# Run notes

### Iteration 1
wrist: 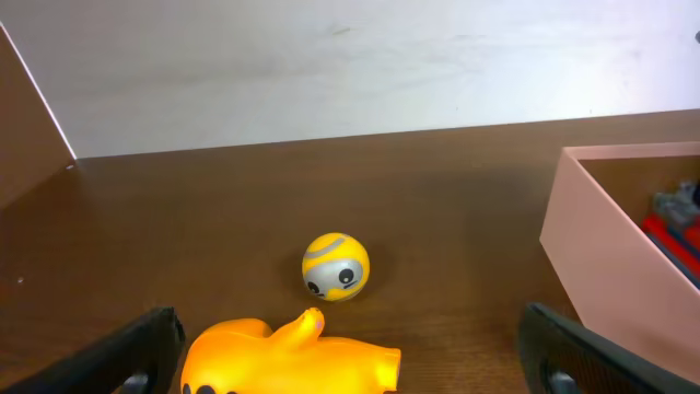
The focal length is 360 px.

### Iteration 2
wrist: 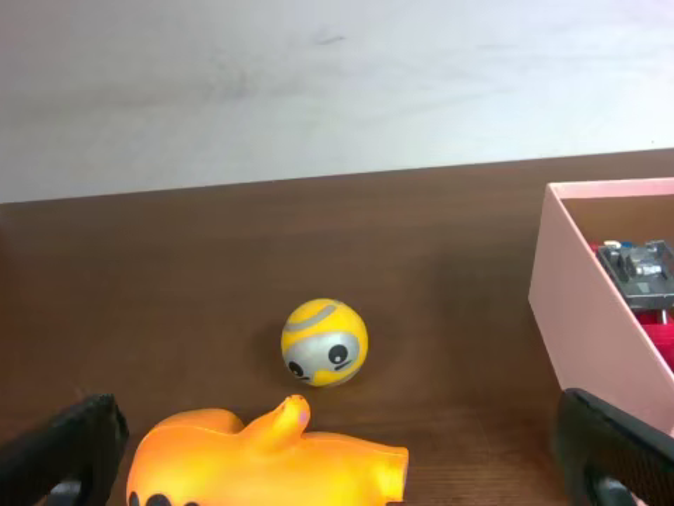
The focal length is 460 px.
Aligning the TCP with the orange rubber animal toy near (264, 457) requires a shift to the left.
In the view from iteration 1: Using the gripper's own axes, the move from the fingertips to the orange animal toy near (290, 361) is 3.7cm left, 11.3cm down and 8.0cm forward.
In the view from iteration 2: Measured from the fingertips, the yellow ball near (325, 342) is 19.9cm away.
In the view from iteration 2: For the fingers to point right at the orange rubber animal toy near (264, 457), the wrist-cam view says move down.
